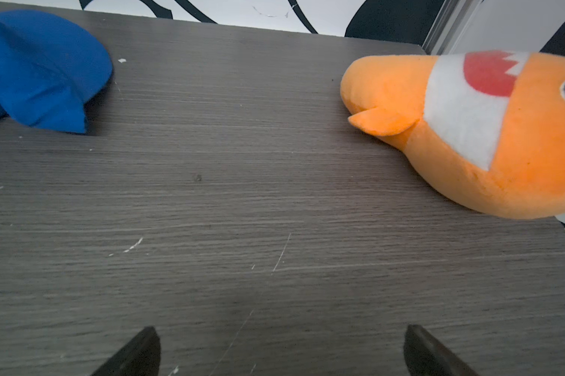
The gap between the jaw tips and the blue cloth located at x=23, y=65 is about 9 in.
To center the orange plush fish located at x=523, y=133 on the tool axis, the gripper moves 5 in to the right and 2 in up.
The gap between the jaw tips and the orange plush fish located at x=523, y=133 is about 6 in.
